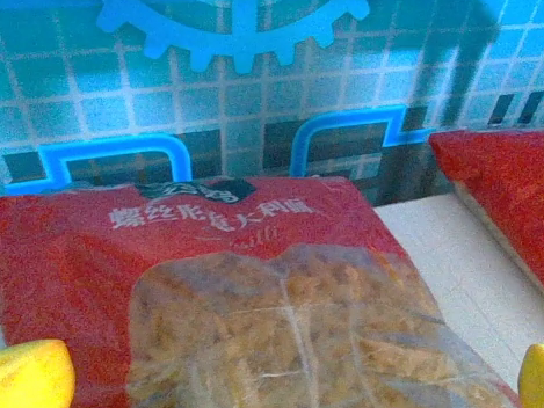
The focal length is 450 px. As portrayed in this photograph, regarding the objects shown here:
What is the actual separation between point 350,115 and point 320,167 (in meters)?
0.064

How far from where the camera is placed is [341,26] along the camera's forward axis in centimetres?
36.9

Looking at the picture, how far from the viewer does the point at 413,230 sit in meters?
0.244

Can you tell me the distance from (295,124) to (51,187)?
22.1cm

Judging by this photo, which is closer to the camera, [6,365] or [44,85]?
[6,365]

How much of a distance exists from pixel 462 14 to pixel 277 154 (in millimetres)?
209

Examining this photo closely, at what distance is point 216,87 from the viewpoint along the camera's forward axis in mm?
373

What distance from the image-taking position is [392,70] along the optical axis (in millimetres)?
412

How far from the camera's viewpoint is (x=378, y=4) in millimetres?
365

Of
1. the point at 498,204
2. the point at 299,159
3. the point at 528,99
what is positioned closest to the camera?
the point at 498,204

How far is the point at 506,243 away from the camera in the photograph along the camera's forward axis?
229 mm

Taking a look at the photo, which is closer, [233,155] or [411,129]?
[233,155]

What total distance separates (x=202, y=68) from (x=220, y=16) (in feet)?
0.142

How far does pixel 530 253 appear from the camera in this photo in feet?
0.699

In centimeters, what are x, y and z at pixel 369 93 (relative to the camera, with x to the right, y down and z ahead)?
(9.2, -10.4, 42.2)

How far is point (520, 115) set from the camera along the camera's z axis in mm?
502

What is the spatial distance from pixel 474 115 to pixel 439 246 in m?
0.303

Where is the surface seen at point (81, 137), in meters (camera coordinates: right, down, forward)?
(-0.153, -0.054, 0.368)

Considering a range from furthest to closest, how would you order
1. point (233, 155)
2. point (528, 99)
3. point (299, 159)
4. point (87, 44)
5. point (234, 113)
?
point (528, 99)
point (299, 159)
point (233, 155)
point (234, 113)
point (87, 44)

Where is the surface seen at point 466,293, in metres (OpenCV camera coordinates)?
(0.094, 0.043, 0.214)

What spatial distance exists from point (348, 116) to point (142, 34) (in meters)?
0.202

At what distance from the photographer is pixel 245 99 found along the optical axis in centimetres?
38.9

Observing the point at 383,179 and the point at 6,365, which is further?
the point at 383,179
